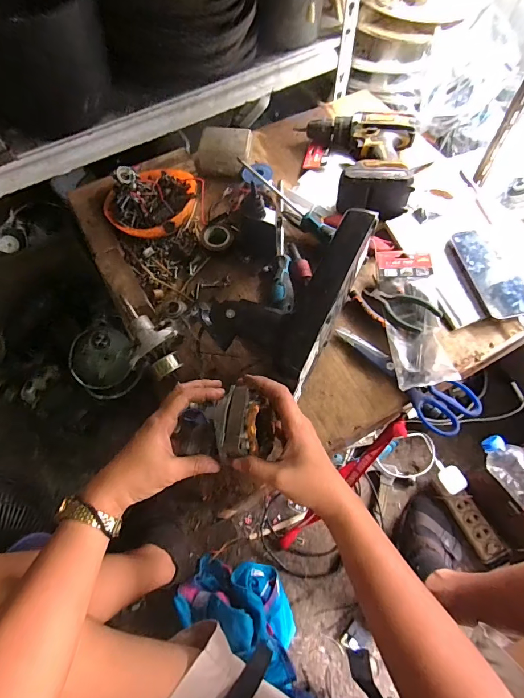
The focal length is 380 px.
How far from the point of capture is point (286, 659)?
0.60 metres

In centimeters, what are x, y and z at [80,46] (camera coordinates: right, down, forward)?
(-27.1, -45.2, 56.1)

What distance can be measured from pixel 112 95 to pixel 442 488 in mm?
939

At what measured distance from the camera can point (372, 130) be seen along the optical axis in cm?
68.3

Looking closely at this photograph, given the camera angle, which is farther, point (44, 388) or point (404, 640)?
point (44, 388)

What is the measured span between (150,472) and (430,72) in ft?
3.09

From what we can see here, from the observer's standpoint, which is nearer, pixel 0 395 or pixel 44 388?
pixel 44 388

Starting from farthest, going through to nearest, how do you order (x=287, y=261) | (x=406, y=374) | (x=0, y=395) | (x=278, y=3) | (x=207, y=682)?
(x=0, y=395), (x=278, y=3), (x=287, y=261), (x=406, y=374), (x=207, y=682)

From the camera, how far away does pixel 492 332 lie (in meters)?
0.54

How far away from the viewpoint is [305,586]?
2.302ft

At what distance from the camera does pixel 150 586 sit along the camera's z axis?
57.1 cm

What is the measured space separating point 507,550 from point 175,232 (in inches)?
32.26

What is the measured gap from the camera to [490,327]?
54.6 centimetres

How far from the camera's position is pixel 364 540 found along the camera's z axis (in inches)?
13.65

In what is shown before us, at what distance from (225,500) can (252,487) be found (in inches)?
1.44

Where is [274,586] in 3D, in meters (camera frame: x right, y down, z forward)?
(0.022, 0.427, 0.677)

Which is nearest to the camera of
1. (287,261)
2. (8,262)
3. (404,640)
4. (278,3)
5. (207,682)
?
(404,640)

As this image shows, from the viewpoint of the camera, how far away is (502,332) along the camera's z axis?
543 mm

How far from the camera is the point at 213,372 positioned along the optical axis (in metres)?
0.54

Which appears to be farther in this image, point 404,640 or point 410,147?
point 410,147

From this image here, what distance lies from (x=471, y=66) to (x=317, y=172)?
0.44 m

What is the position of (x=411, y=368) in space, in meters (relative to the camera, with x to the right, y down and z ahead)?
(0.193, 0.025, 0.486)

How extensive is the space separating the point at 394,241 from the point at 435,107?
42.8cm
